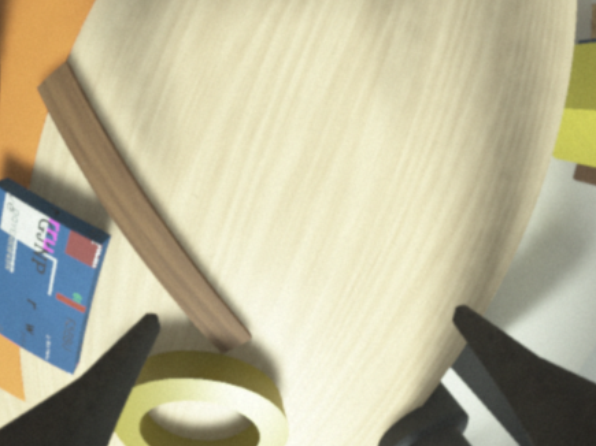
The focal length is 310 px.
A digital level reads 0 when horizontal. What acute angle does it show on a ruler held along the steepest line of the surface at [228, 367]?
90°
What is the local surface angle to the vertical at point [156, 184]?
90°
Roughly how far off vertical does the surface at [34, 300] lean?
90°
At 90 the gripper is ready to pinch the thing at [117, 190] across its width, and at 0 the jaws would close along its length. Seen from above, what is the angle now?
60°
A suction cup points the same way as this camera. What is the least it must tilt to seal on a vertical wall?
69°
